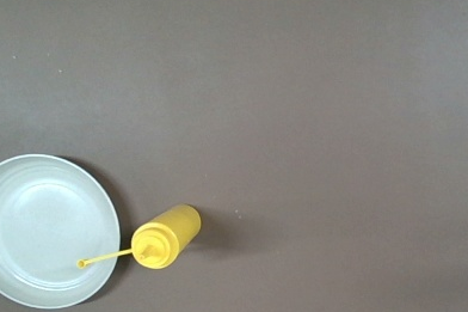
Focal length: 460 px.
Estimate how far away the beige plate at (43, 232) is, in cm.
59.7
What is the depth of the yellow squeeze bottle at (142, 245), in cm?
46.0
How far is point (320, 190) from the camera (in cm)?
59.2
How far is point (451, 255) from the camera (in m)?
0.605
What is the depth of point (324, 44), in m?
0.565
